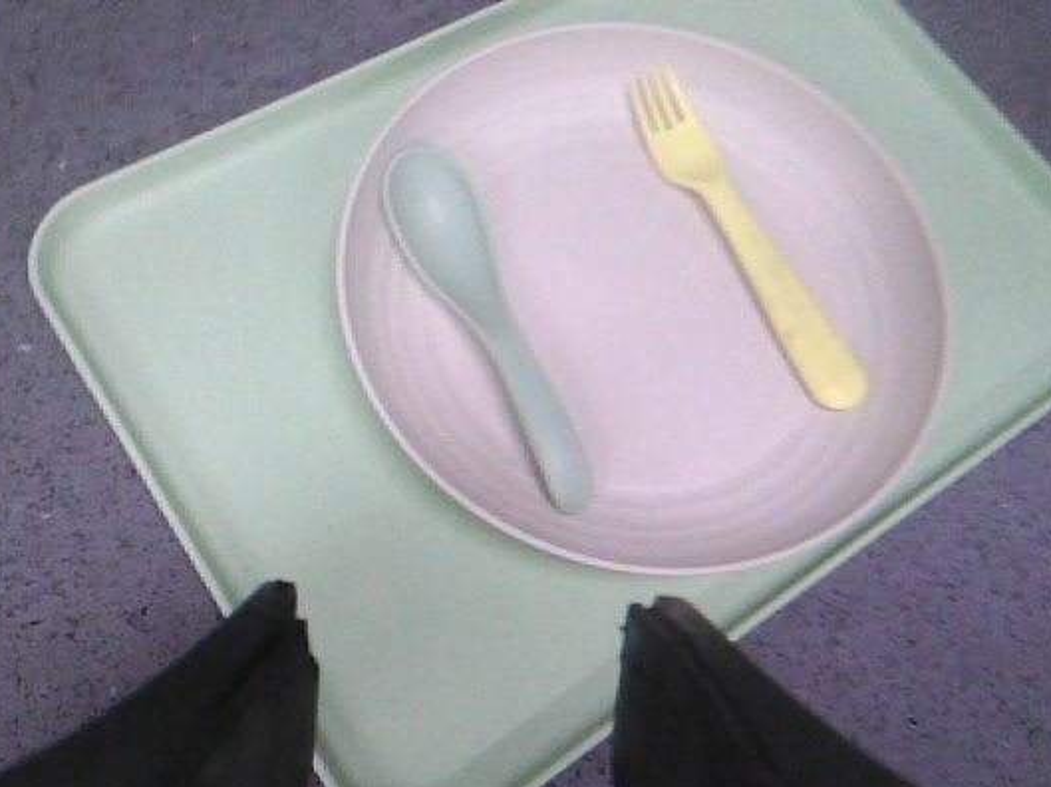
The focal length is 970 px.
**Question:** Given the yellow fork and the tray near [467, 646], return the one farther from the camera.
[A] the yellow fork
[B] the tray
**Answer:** A

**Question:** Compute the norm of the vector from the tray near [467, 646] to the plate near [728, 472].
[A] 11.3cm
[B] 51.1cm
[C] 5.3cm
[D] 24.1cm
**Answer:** A

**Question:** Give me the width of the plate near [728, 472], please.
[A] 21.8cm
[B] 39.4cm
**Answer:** A

